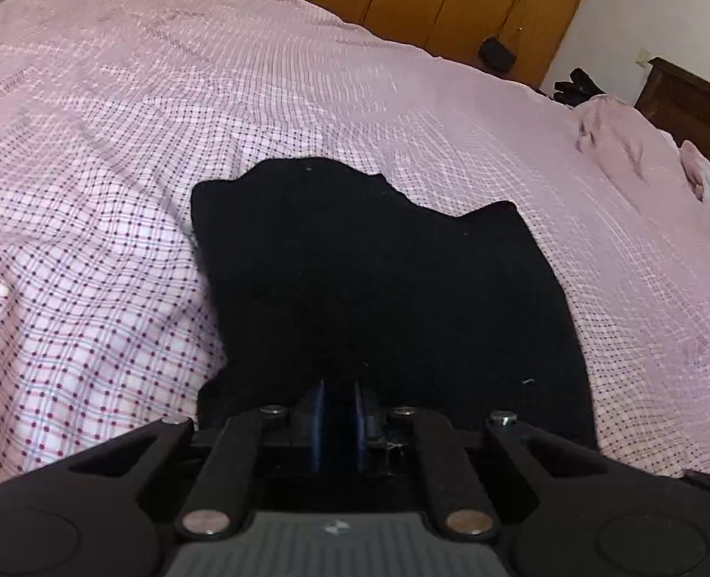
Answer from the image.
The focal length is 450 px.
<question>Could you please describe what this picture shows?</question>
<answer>A black piece of fabric, possibly a folded garment, lies on a bed with a pink and white checked cover, with a dark gripper in the foreground and a wooden surface and pale wall behind.</answer>
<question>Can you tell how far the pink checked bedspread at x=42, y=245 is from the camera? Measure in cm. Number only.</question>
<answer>19.5</answer>
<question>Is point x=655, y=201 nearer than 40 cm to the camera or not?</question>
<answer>no</answer>
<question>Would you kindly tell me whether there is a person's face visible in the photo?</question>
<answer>No, there is no face visible in the photo.</answer>
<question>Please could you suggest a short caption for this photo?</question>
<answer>Black cloth on a checked bedspread</answer>
